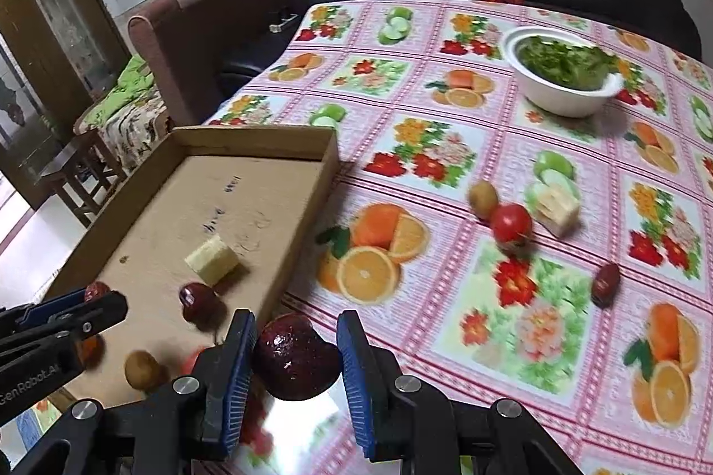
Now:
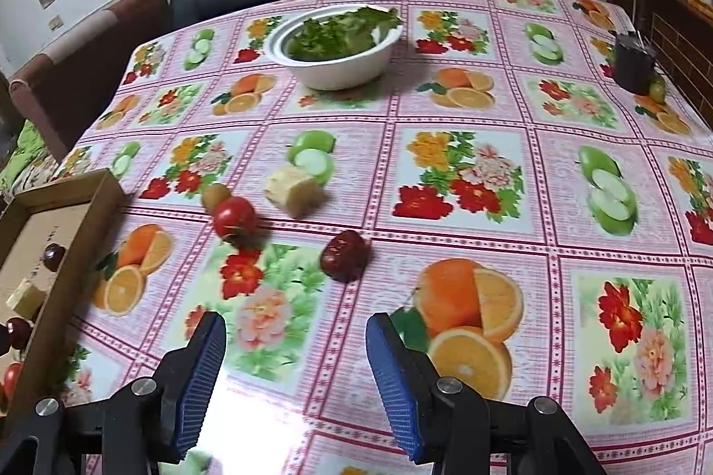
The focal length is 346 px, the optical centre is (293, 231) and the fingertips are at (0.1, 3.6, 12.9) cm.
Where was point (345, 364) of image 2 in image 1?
[605, 381]
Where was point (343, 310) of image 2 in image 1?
[602, 333]
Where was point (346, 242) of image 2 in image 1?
[612, 274]
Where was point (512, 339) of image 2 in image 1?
[693, 374]
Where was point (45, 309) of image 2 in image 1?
[274, 283]
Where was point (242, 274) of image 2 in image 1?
[517, 283]
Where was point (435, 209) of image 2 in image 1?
[653, 257]
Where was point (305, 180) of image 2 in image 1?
[575, 205]
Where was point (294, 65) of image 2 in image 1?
[537, 81]
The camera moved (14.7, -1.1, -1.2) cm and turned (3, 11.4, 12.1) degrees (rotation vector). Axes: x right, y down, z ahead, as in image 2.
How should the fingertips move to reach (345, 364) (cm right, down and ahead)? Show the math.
Same point in image 1: (605, 381)
Lens distortion: too large to triangulate
Depth by eye: about 17.0 cm
Right of the camera: about 2.7 cm
Down from the camera: about 7.0 cm
From the fingertips = (right, down, depth) - fingertips = (2.7, 7.0, 17.0) - (0.1, 3.6, 12.9) = (2.6, 3.4, 4.1) cm
Between the fingers? no
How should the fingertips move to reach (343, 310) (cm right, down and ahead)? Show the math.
Same point in image 1: (602, 333)
Lens distortion: too large to triangulate
Depth by eye: about 19.1 cm
Right of the camera = (x - centre x) * depth / focal length = (343 - 293) * 19.1 / 346 = 2.8 cm
Down from the camera = (y - centre y) * depth / focal length = (310 - 231) * 19.1 / 346 = 4.4 cm
From the fingertips = (right, down, depth) - fingertips = (2.8, 4.4, 19.1) - (0.1, 3.6, 12.9) = (2.7, 0.8, 6.2) cm
Between the fingers? no
